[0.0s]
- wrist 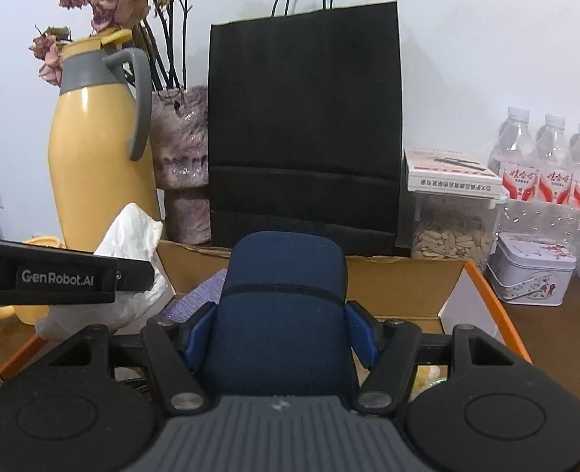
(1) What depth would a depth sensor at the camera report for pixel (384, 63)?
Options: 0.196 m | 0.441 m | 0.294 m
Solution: 0.294 m
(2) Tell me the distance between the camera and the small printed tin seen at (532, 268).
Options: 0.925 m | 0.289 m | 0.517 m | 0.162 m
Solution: 0.289 m
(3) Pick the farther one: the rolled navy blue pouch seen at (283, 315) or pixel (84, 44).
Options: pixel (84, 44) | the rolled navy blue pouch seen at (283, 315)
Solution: pixel (84, 44)
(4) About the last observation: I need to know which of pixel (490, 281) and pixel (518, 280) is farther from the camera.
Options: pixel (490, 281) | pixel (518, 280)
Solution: pixel (490, 281)
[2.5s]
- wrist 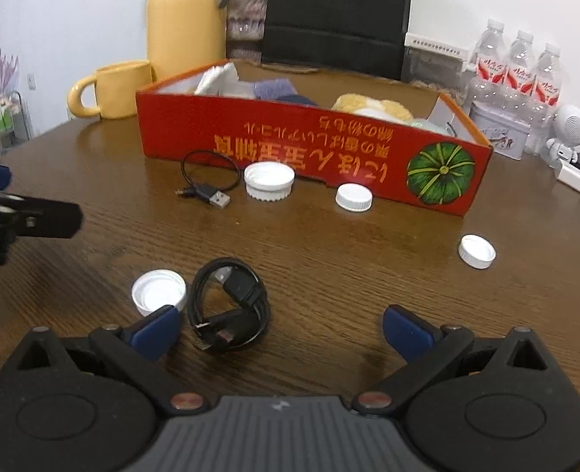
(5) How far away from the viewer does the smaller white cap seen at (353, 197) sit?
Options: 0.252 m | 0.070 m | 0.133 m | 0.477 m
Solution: 0.252 m
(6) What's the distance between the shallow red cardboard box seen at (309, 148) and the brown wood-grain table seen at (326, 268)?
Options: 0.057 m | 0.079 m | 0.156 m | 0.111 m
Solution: 0.111 m
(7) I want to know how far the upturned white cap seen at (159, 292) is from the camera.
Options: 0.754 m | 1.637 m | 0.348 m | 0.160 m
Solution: 0.160 m
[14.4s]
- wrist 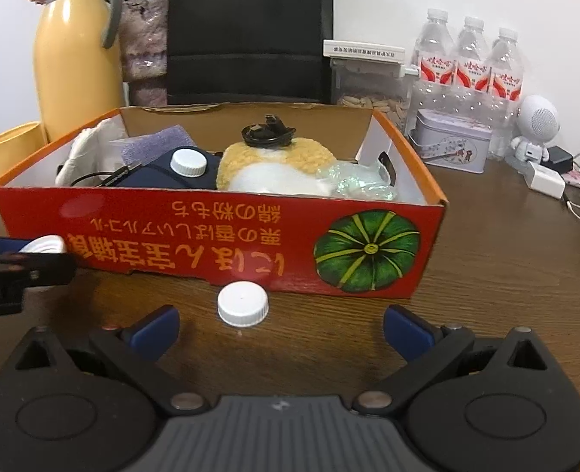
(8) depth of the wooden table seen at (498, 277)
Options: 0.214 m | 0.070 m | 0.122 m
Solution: 0.214 m
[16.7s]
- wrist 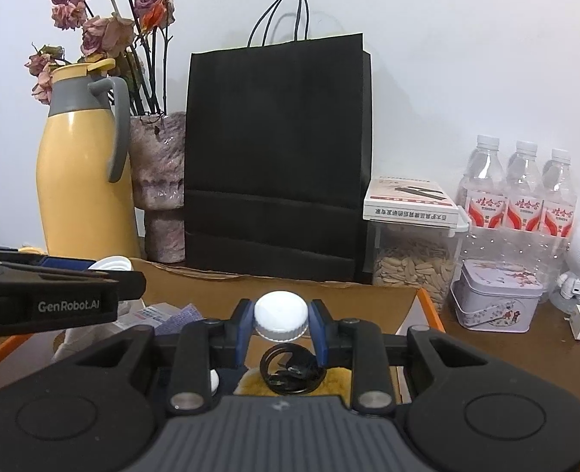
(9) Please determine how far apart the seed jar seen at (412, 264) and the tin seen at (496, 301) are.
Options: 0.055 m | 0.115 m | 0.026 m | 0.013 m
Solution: 0.115 m
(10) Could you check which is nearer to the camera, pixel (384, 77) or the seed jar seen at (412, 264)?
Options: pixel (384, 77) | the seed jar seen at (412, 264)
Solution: the seed jar seen at (412, 264)
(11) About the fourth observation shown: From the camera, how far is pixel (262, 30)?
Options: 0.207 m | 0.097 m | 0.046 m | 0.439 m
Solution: 0.439 m
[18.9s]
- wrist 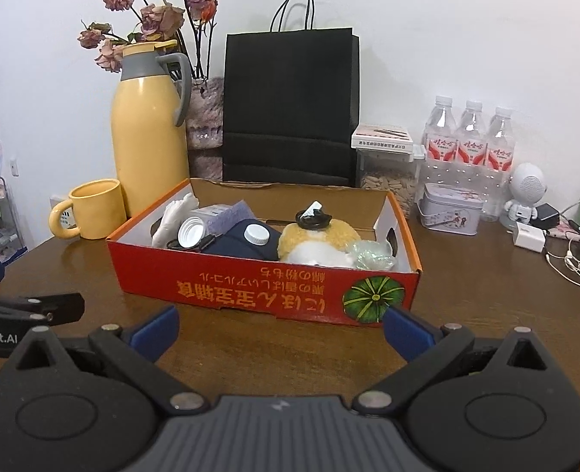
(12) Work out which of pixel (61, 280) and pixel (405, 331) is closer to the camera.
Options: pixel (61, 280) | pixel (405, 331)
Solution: pixel (405, 331)
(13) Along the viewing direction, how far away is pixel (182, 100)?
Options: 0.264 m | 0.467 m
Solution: 0.467 m
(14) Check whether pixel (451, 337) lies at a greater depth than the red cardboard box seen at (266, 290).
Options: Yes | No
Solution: No
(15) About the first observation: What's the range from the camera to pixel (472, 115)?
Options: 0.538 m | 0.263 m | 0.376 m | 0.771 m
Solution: 0.376 m
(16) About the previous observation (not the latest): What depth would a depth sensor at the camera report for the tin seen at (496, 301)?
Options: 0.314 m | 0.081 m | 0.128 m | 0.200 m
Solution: 0.314 m
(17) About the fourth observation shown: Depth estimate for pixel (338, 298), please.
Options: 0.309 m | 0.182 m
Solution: 0.309 m
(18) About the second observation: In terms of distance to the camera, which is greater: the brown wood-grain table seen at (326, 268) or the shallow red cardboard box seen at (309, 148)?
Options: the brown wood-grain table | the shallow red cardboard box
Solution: the shallow red cardboard box
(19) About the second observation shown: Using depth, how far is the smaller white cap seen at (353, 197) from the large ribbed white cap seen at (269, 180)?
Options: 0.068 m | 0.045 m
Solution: 0.068 m
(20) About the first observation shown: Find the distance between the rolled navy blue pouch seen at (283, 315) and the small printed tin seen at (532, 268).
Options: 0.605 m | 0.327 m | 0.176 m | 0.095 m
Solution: 0.327 m
